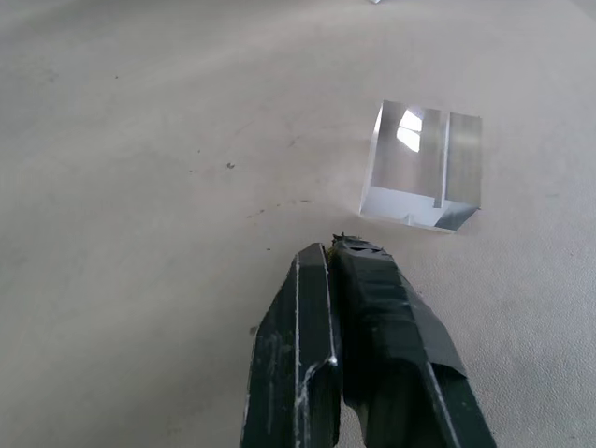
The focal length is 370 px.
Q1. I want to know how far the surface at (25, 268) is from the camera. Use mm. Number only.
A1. 97

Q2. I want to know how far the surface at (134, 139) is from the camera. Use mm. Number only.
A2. 115

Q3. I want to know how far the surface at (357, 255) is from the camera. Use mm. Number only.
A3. 84

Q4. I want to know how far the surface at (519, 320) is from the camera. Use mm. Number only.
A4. 95

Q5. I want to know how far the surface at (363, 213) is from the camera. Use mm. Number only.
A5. 107

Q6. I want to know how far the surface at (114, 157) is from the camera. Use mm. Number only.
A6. 111

